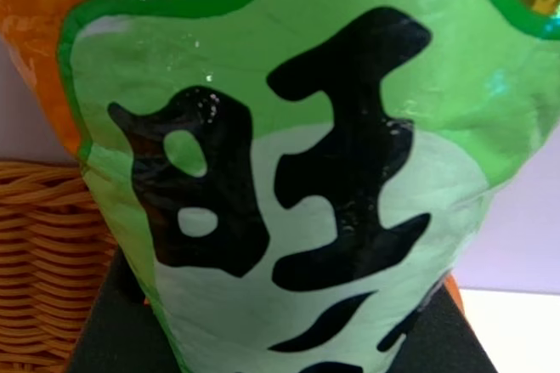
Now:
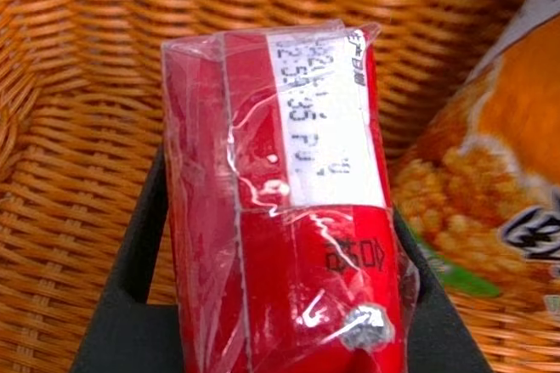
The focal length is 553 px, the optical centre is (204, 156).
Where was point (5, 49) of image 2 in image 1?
out of view
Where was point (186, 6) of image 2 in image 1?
out of view
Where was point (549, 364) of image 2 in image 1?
out of view
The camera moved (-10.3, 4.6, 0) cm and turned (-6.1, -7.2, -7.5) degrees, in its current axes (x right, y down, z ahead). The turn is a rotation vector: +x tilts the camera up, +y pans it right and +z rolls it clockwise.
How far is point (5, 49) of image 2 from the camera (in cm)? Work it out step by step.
In image 1: out of view, so can't triangulate
Depth ≈ 20.1 cm
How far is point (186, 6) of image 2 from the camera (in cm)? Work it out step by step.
In image 1: out of view, so can't triangulate
Depth ≈ 19.2 cm
